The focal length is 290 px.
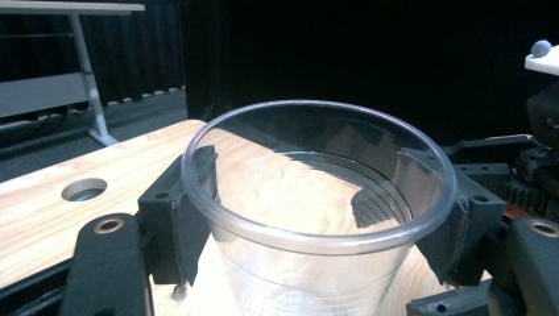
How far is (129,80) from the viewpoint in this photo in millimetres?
2126

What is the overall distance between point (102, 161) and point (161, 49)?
2.123 metres

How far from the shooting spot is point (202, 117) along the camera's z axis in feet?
5.218

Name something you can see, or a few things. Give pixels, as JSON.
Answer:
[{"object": "clear plastic cup", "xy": [317, 198]}]

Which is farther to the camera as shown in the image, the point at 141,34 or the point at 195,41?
the point at 141,34

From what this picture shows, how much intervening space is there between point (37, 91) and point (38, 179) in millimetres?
1347

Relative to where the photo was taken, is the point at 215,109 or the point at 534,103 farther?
the point at 215,109

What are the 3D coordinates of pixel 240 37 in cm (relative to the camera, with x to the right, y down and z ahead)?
(-17.5, -54.2, 127.8)

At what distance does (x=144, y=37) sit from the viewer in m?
2.106

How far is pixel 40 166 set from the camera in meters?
1.398

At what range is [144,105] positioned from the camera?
2.177 metres

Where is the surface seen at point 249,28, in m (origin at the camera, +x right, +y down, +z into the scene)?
(-0.128, -0.559, 1.224)

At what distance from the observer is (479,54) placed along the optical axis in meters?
0.703

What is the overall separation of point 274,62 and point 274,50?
0.047 metres

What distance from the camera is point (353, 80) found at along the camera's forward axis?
0.953m

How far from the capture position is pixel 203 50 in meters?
1.441

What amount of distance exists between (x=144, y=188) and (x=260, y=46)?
39.29 inches

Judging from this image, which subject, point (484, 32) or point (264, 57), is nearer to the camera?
point (484, 32)
